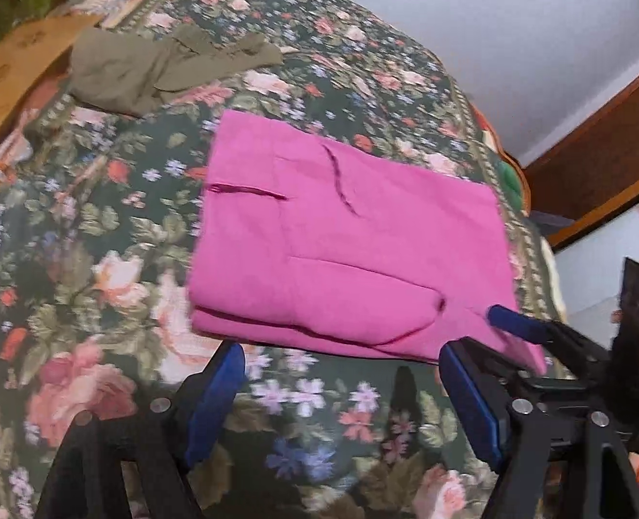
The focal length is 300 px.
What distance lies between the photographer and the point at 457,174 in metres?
0.38

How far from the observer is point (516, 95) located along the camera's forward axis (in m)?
1.42

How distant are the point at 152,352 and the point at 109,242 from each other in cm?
7.4

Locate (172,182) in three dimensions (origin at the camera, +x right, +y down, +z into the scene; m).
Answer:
(-0.102, -0.053, 0.182)

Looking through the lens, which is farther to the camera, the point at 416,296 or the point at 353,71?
the point at 353,71

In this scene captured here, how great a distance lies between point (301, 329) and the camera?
0.13 m

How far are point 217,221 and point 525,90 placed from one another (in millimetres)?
2141

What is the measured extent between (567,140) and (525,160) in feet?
1.43

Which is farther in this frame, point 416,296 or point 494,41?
point 494,41

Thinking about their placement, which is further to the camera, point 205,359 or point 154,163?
point 154,163

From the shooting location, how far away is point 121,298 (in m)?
0.12

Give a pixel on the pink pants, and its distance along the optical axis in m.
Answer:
(352, 245), 0.176 m

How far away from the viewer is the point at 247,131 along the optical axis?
0.20 m

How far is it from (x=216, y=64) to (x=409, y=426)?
0.46 meters

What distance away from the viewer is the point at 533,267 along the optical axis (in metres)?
0.32

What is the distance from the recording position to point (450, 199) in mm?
319

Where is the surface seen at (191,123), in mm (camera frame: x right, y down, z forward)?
(-110, -115, 217)

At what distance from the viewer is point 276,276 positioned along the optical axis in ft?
0.45

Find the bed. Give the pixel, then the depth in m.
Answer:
(99, 256), 0.128 m
